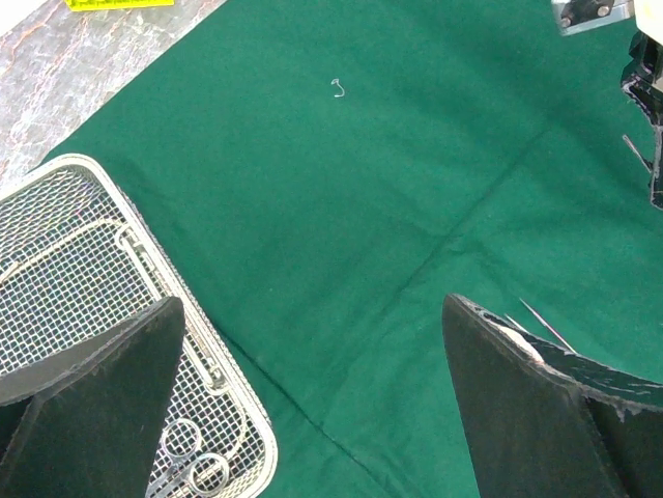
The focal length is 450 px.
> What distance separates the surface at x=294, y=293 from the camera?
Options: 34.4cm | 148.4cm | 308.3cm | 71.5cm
34.4cm
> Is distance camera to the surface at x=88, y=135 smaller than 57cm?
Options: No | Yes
Yes
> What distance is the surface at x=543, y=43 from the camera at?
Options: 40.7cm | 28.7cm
40.7cm
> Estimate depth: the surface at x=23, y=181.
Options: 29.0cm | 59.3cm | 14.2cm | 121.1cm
29.0cm
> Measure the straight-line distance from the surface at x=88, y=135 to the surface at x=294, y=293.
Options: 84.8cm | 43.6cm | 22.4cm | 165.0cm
22.4cm
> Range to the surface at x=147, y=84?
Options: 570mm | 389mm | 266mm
389mm
